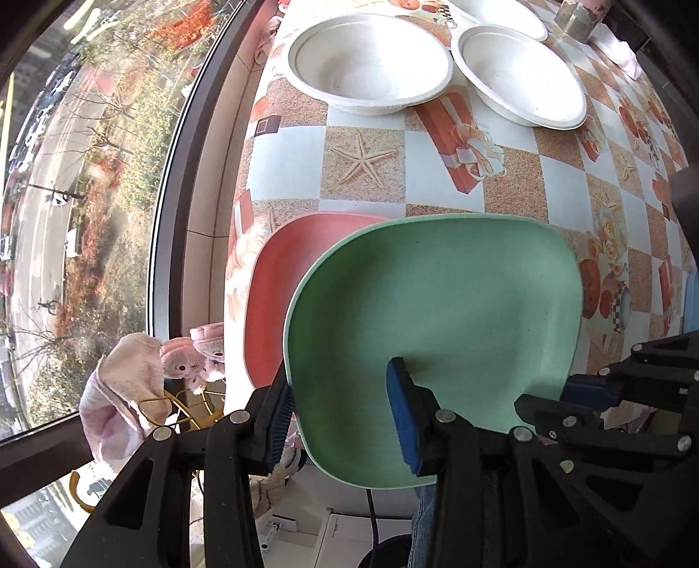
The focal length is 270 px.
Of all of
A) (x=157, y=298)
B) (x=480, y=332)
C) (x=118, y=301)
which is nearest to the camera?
(x=480, y=332)

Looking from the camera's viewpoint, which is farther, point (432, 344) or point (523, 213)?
point (523, 213)

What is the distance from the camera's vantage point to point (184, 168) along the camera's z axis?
0.513 meters

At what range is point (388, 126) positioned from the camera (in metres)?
0.207

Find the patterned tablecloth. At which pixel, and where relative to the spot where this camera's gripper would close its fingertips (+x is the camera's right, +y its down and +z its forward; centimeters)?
[516, 184], offset (15.6, -13.8, 6.2)

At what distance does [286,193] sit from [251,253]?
0.198 feet

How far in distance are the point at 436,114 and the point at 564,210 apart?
0.154 meters

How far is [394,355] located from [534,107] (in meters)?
0.292

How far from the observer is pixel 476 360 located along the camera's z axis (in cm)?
14.5

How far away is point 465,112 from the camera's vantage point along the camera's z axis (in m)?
0.196

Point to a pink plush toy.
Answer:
(130, 385)

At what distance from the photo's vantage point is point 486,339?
0.470 ft

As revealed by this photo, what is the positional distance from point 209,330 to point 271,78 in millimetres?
323

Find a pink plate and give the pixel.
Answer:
(279,288)

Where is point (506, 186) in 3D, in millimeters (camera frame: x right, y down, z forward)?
(145, -99, 194)

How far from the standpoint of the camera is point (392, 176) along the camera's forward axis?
0.685 ft

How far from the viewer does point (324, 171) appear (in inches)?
8.49

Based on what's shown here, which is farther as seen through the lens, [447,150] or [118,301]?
[118,301]

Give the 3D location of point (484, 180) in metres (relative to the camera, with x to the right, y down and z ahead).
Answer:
(0.122, -0.102, 0.197)

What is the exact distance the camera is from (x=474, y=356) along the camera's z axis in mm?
145
